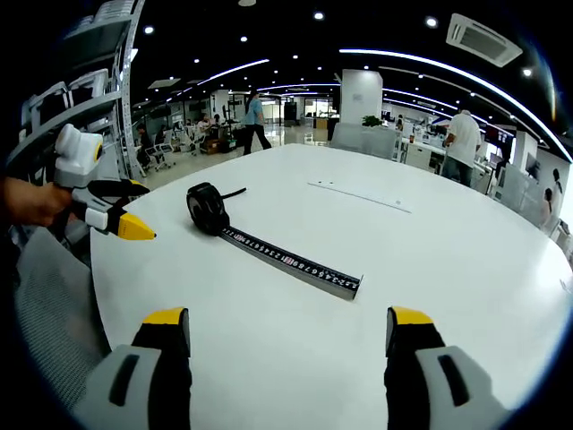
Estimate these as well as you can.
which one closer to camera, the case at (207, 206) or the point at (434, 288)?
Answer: It's the point at (434, 288).
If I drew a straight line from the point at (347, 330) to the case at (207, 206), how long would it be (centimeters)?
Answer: Roughly 28.0 cm.
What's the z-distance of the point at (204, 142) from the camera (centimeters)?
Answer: Estimated at 439.2 cm.
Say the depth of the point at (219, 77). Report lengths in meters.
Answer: It's roughly 4.422 m from the lens.
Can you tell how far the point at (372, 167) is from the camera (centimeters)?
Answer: I'd say 71.8 cm.
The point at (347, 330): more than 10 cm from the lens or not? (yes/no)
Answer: yes
